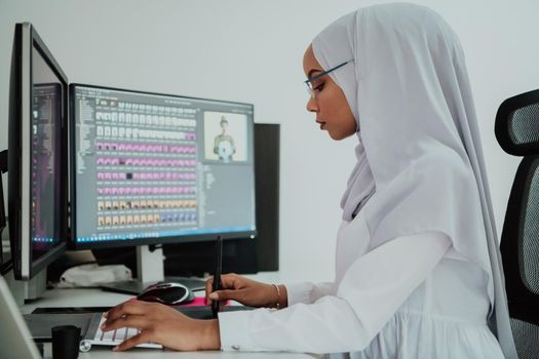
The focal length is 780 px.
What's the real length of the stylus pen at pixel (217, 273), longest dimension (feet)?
It's about 0.5 feet long.
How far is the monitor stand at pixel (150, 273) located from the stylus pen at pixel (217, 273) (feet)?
I get 1.3 feet.
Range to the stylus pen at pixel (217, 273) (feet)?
4.8 feet from the camera.
